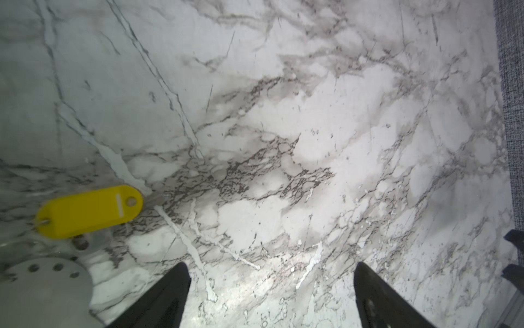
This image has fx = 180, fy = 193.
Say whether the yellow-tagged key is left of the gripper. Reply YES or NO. YES
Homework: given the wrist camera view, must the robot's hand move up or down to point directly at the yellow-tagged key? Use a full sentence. In the camera picture, the vertical way to aim at the yellow-tagged key is up.
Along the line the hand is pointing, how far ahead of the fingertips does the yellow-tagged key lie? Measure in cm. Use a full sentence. In the gripper's forward direction, the gap from the tips to the yellow-tagged key measures 2.5 cm.
